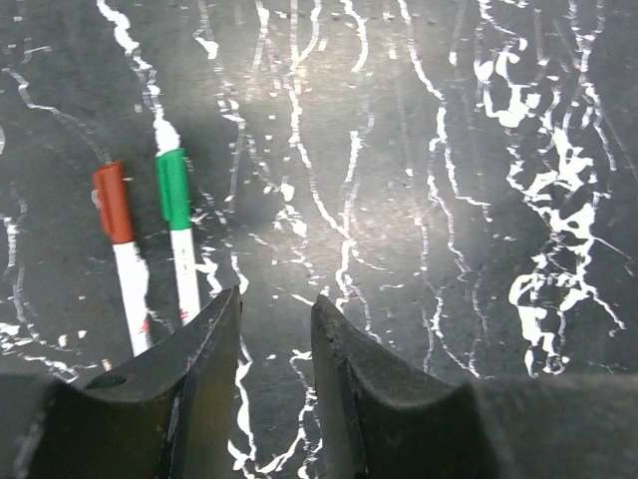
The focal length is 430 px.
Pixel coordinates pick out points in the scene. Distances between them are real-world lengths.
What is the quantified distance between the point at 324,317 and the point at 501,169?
186mm

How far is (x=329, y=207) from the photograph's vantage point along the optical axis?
0.798ft

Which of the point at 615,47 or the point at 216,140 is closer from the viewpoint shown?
the point at 216,140

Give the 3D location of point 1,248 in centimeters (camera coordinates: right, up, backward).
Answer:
(-16.9, -0.5, -21.4)

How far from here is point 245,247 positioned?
240mm

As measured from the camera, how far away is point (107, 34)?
19.8cm

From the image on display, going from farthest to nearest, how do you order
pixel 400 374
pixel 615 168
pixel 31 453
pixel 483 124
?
pixel 615 168, pixel 483 124, pixel 400 374, pixel 31 453

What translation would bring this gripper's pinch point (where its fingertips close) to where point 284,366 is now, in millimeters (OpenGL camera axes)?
(-6, -58, -117)

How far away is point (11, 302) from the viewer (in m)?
0.22

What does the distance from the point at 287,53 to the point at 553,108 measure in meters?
0.15

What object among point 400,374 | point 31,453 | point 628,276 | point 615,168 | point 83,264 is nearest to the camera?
point 31,453

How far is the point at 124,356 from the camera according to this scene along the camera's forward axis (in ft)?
0.80

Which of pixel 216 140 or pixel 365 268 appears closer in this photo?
pixel 216 140

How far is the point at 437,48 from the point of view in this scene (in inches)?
9.12

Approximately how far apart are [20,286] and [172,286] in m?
0.08

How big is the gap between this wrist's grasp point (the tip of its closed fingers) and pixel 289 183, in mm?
101

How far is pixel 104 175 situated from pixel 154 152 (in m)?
0.03

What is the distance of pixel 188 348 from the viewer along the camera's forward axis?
3.43 inches

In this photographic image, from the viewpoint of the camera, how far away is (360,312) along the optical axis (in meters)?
0.27

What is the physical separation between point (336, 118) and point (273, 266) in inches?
3.49

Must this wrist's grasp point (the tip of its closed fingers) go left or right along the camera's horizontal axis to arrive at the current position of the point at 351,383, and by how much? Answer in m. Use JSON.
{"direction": "right", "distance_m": 0.021}

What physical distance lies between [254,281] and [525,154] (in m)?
0.17

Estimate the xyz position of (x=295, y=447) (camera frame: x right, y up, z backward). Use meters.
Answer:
(-0.016, -0.138, -0.283)

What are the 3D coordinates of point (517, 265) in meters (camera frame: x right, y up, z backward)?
(0.122, -0.016, -0.277)

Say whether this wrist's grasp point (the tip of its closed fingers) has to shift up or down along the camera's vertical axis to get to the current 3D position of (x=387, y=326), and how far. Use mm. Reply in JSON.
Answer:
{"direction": "down", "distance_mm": 34}

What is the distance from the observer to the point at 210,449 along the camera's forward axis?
7.9 cm
